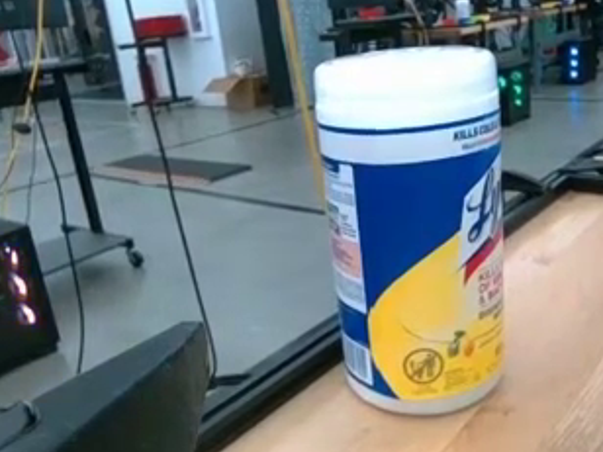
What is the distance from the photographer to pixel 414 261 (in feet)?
1.09

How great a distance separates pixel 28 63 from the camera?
2280 millimetres

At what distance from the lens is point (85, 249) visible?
2500mm

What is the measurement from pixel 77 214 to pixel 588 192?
2655 mm

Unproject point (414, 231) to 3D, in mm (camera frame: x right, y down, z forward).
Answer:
(59, 3, 326)

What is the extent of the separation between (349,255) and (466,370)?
0.10 m

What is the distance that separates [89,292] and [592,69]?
3.79 meters

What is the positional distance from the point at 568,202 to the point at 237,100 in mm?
4903

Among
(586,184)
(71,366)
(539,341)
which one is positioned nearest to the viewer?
(539,341)

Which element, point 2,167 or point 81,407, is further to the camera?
point 2,167

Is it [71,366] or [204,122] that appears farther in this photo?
[204,122]

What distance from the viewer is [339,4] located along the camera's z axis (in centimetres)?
395.7

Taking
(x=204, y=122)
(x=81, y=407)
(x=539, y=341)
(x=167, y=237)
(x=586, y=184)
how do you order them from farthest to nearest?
(x=204, y=122)
(x=167, y=237)
(x=586, y=184)
(x=539, y=341)
(x=81, y=407)

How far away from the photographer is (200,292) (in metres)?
2.28

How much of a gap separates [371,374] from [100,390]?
314mm

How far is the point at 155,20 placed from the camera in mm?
5416

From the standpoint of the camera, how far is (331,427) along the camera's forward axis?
1.274 ft

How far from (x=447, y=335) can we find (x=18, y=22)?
6.761 ft

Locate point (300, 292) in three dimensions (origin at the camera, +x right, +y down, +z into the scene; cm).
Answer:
(0.2, 22.7, 216.9)

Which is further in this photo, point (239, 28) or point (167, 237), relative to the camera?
point (239, 28)

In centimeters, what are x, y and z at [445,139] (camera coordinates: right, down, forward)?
(7.1, -4.2, 30.8)

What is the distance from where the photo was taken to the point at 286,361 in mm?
446

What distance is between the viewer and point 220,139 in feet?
15.08
